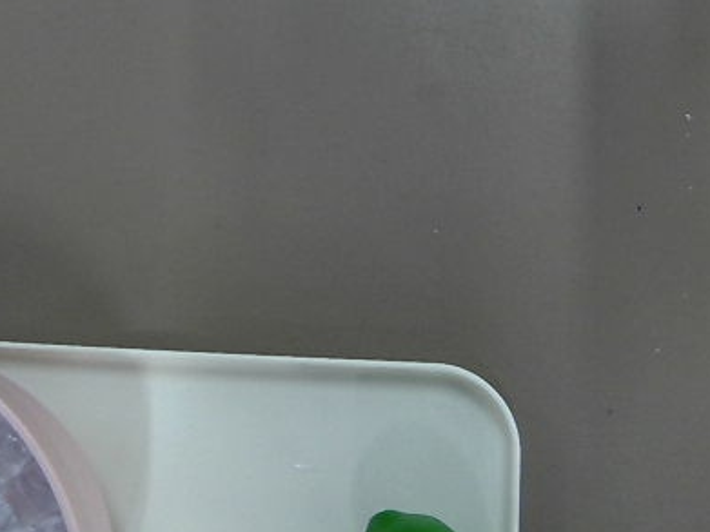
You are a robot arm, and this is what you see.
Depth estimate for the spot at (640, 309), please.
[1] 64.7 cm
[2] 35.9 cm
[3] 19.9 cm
[2] 35.9 cm
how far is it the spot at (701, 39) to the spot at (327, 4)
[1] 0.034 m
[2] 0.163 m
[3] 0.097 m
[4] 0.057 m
[2] 0.163 m
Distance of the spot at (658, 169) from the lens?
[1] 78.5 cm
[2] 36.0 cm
[2] 36.0 cm
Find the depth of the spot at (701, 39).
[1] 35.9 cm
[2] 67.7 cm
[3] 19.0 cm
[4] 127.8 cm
[1] 35.9 cm
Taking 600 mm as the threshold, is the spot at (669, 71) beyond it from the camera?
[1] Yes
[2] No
[2] No
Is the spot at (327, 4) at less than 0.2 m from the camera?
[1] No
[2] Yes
[1] No
